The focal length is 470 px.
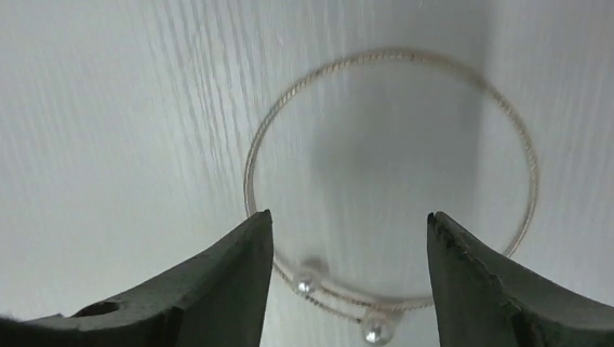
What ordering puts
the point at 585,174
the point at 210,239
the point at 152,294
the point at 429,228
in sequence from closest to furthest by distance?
the point at 152,294 < the point at 429,228 < the point at 585,174 < the point at 210,239

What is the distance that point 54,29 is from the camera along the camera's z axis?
0.562 ft

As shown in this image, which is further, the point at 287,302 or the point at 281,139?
the point at 287,302

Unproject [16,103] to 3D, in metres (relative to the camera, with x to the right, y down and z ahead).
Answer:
(-0.108, -0.027, 0.186)

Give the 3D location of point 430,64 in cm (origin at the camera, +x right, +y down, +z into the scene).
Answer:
(4.2, -3.7, 15.4)

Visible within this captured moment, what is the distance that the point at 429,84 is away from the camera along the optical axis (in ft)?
0.516

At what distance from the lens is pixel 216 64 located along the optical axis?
0.167 m

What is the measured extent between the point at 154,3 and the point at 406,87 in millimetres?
90

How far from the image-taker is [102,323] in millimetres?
64

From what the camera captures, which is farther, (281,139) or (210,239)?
(210,239)

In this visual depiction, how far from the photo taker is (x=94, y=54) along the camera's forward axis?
17.3 cm

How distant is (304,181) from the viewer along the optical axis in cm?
18.0

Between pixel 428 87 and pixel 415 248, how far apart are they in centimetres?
6.6

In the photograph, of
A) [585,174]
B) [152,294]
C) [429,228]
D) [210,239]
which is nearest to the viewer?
[152,294]

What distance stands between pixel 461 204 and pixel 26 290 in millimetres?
197

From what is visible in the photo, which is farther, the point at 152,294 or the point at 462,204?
the point at 462,204

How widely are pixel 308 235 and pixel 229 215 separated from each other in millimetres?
33

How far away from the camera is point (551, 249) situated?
17.6 cm

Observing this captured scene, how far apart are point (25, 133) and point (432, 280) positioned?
0.163 metres

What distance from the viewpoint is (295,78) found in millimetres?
164

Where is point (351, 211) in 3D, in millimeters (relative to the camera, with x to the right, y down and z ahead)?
(18, 15, 182)

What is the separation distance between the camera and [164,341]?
0.219ft

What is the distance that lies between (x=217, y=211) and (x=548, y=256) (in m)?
0.133
